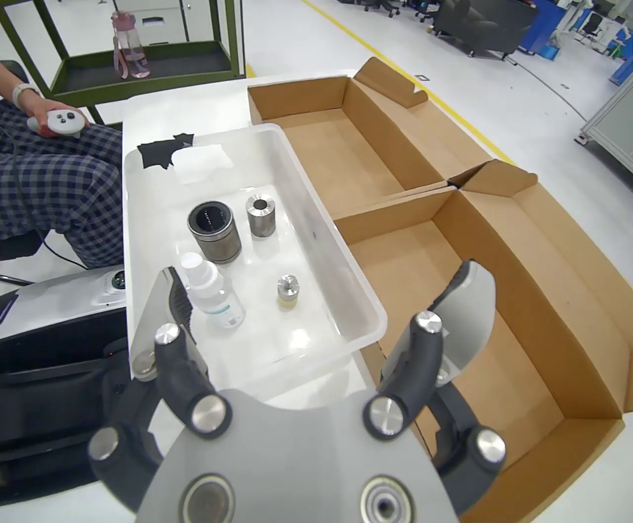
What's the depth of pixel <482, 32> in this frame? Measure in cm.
The depth is 245 cm.
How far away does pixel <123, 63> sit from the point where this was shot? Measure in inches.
That's 33 in.
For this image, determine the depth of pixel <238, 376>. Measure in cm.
26 cm from the camera.
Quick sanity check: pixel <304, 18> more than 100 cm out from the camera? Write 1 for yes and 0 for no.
1
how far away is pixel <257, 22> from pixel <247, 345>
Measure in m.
That's roughly 3.43 m.
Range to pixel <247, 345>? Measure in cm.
Approximately 28 cm.
